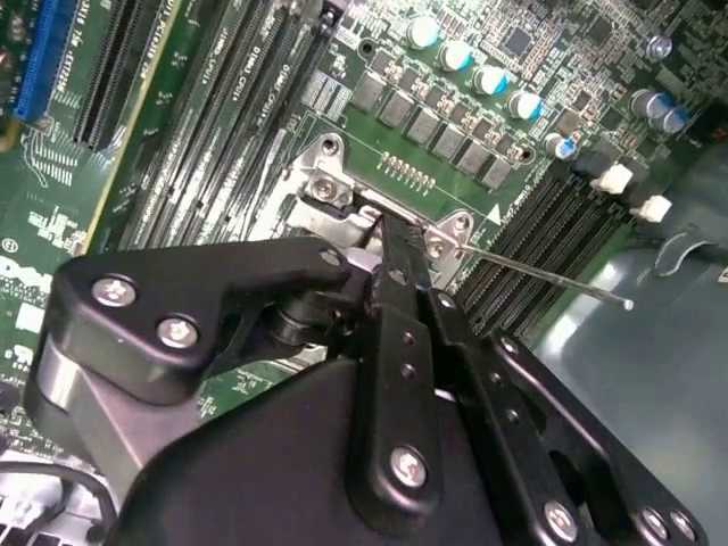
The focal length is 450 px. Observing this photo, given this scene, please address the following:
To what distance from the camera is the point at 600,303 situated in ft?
0.608

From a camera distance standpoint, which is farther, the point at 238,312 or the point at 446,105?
the point at 446,105

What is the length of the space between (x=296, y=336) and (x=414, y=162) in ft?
0.265

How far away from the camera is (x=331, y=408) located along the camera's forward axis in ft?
0.253

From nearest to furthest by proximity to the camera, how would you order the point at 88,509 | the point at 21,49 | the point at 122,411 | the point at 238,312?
1. the point at 122,411
2. the point at 238,312
3. the point at 21,49
4. the point at 88,509

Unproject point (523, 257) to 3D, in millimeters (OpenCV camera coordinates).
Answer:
(64, -5, 179)

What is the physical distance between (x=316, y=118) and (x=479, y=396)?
105mm

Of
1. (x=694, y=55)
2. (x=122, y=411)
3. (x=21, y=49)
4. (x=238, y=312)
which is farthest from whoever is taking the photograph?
(x=694, y=55)

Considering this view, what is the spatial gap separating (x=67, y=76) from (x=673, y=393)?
21.6cm

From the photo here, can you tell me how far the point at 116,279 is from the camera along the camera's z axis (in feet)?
0.244

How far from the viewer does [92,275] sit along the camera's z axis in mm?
72

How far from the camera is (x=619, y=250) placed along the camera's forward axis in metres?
0.181

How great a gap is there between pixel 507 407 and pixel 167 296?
67 millimetres

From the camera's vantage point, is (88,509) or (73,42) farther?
(88,509)

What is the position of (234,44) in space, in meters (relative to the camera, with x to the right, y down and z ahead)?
(-0.039, -0.069, 0.138)

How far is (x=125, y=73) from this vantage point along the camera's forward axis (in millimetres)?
138

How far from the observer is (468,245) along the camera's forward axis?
0.176 m

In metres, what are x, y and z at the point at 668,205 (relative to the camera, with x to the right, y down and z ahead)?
(0.106, -0.022, 0.155)

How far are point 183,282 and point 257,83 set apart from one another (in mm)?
88

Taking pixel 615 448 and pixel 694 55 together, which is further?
pixel 694 55

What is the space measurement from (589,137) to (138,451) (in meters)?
0.166

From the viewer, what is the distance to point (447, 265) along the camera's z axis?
0.177 meters

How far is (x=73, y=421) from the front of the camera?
0.074 metres
